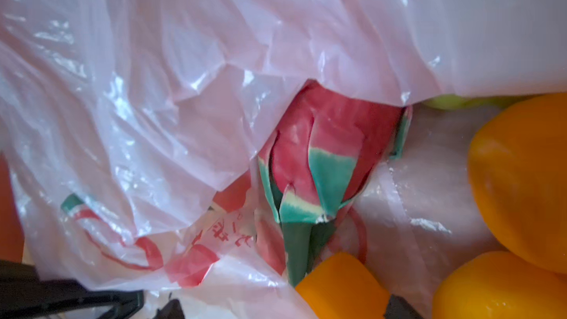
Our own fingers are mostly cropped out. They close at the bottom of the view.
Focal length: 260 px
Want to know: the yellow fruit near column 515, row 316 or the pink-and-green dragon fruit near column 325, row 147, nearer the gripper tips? The pink-and-green dragon fruit
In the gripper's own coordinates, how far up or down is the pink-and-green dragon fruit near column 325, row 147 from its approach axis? 4.1 cm up
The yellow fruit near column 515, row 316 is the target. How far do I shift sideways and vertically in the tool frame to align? 10.0 cm right, then 2.1 cm down
